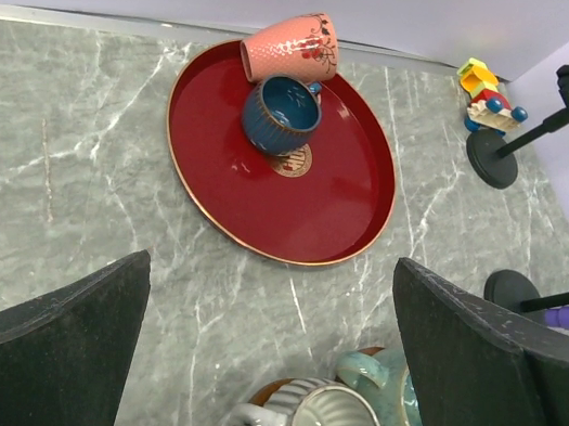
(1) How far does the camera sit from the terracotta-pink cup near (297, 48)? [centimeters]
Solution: That's 49.0 centimeters.
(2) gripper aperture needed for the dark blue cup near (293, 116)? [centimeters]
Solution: Approximately 8.6 centimeters.
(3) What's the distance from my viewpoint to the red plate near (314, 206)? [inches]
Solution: Depth: 20.2 inches.
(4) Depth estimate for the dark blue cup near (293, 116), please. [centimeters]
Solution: Its depth is about 50.9 centimeters.
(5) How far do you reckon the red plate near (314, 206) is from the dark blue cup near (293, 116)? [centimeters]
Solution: The distance is about 11.1 centimeters.
